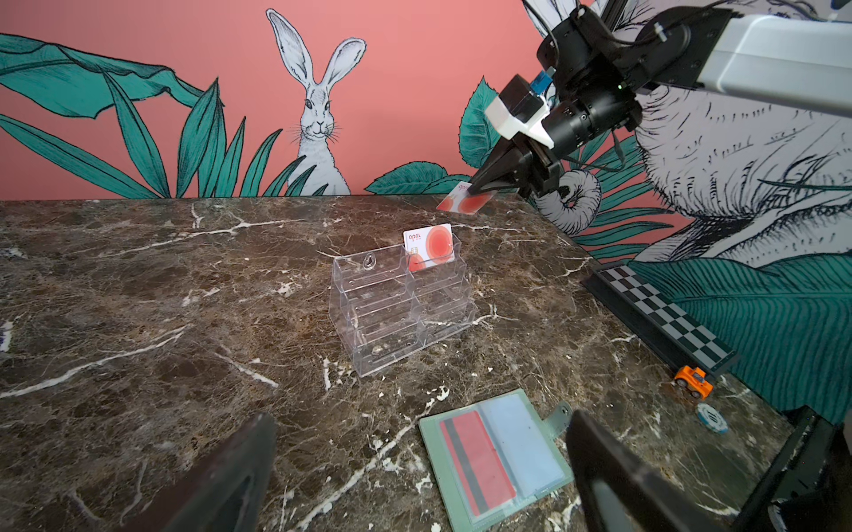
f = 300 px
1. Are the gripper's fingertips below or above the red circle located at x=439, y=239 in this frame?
below
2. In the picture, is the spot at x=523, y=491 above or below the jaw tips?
below
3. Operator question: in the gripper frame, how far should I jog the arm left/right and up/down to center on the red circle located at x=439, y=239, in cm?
right 4 cm, then down 9 cm
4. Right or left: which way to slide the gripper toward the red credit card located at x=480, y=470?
right
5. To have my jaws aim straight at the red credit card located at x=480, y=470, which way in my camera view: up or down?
down
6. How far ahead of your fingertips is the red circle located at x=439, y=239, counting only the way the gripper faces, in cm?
approximately 36 cm
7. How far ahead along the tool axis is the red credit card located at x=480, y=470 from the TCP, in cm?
approximately 13 cm
